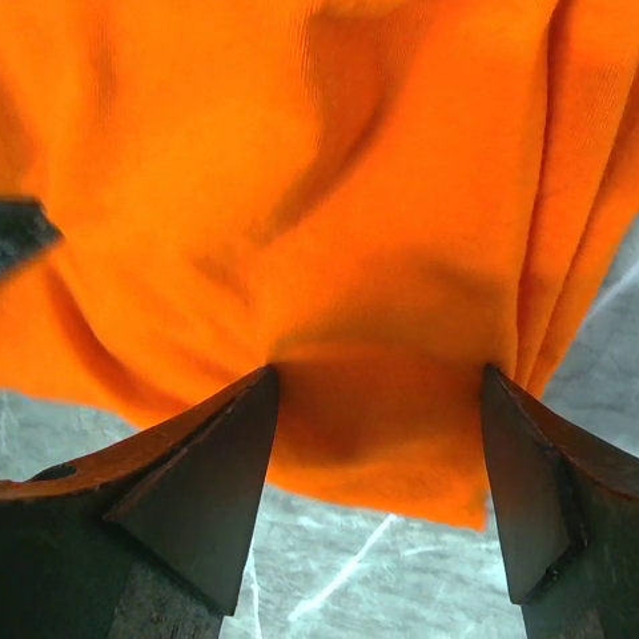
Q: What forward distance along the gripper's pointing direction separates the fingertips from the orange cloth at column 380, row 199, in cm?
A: 2.0 cm
